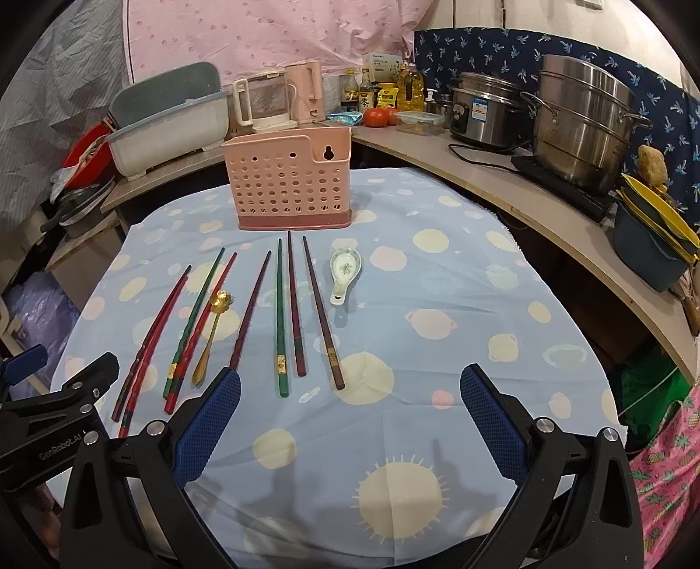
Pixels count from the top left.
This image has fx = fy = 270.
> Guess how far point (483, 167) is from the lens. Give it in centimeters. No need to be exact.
57
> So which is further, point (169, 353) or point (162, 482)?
point (169, 353)
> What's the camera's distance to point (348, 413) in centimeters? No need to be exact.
20
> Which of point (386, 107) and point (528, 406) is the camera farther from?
point (386, 107)
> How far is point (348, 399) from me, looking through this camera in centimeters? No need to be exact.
21
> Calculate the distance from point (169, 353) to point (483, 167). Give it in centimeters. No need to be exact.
73
